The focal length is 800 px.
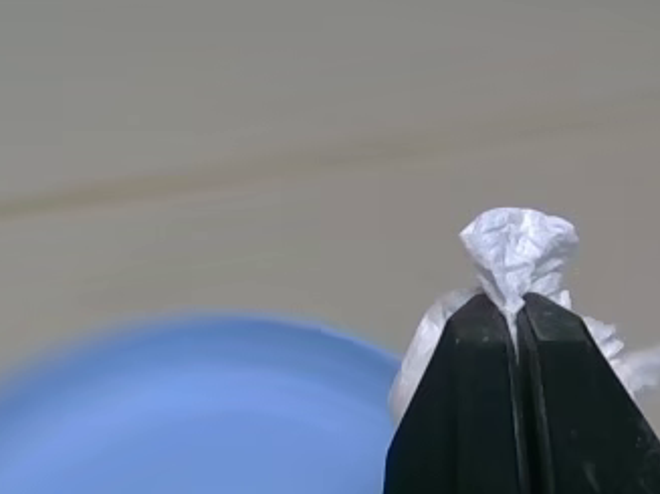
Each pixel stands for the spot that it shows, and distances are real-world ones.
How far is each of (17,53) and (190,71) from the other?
0.128 meters

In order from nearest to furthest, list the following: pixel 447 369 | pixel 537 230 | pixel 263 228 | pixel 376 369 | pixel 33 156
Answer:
pixel 447 369 → pixel 537 230 → pixel 376 369 → pixel 263 228 → pixel 33 156

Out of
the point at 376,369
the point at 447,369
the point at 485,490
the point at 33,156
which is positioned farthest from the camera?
the point at 33,156

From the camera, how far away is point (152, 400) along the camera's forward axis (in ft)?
0.949

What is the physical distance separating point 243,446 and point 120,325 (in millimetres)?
99

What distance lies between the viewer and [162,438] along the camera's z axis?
0.923ft

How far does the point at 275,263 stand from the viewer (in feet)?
1.214

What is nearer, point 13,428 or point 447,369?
point 447,369

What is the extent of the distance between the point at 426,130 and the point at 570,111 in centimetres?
8.4

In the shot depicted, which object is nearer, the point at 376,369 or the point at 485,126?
the point at 376,369

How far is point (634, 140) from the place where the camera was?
1.367 feet

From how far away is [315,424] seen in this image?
274mm

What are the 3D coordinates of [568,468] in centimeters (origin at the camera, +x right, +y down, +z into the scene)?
(2.7, 2.5, 8.6)

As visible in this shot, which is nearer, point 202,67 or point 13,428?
point 13,428

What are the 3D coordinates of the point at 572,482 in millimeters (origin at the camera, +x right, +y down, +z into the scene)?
(26, 26, 84)

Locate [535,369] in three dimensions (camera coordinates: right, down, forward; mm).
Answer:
(28, 17, 105)

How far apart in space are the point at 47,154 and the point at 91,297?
13.1 centimetres

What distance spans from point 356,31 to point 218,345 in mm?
318

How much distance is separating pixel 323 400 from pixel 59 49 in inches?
15.04

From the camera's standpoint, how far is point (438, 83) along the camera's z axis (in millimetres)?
482

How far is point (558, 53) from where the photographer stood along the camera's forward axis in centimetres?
49.8

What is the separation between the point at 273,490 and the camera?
262mm

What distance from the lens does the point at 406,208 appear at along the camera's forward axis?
1.281 ft
